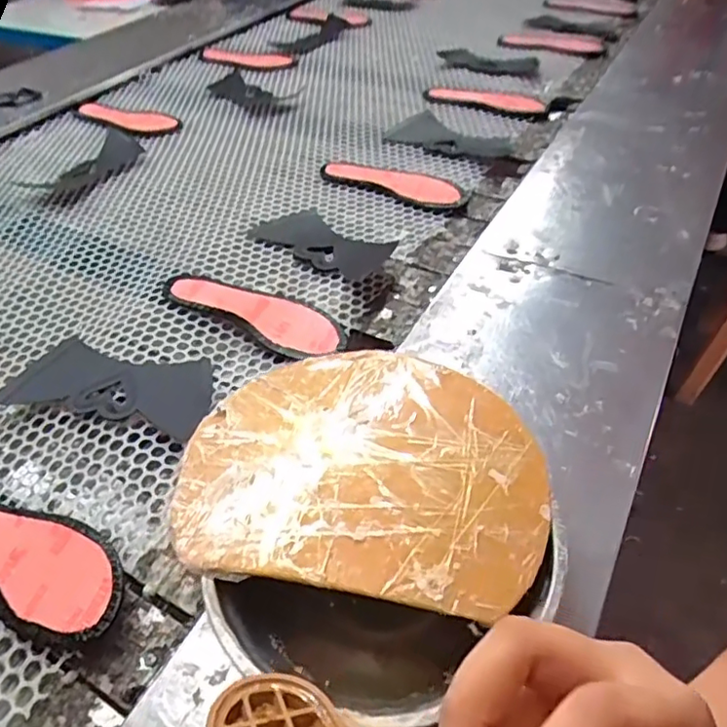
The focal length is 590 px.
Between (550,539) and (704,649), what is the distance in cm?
98.2

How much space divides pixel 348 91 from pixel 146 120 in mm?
385

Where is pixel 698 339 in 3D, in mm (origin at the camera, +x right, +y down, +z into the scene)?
(820, -58, 1453)

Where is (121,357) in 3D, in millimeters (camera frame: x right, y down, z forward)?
(-247, -6, 607)

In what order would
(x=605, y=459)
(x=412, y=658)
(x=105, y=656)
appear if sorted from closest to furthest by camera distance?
1. (x=412, y=658)
2. (x=105, y=656)
3. (x=605, y=459)

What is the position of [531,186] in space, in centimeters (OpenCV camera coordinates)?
(22.1, -23.3, 78.0)

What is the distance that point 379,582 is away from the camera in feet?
1.142

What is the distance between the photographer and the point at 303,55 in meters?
1.281

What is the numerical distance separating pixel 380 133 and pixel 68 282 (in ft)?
1.741

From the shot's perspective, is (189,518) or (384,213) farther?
(384,213)

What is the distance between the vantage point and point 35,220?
81.9cm

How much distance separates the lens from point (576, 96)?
1037 mm

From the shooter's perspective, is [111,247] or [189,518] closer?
[189,518]

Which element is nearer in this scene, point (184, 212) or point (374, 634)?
point (374, 634)

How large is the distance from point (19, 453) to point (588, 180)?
0.718 metres

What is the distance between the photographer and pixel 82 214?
0.827 metres

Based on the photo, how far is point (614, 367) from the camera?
55.0 cm

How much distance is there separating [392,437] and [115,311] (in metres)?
0.410

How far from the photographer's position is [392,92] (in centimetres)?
111.8

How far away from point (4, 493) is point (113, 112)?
802 millimetres

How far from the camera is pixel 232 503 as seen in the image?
38.7cm

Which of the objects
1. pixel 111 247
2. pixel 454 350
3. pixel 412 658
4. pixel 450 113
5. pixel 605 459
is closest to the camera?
pixel 412 658

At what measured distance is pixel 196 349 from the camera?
0.626 metres
